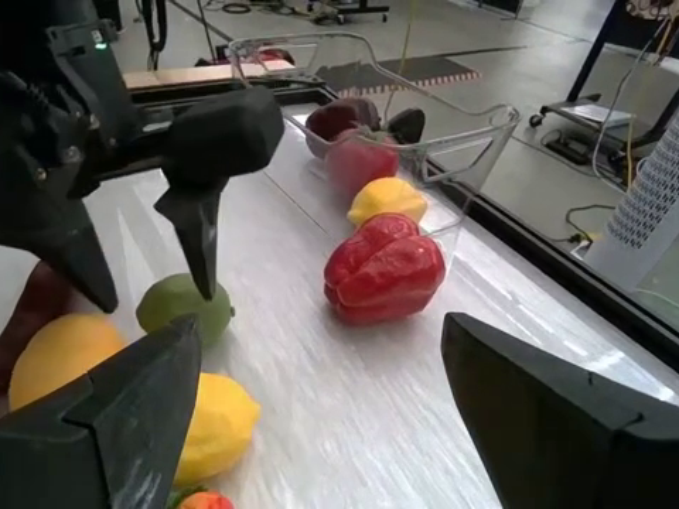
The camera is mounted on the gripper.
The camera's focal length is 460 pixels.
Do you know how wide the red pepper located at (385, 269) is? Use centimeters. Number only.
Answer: 7.6
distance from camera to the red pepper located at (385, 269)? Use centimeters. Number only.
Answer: 29.6
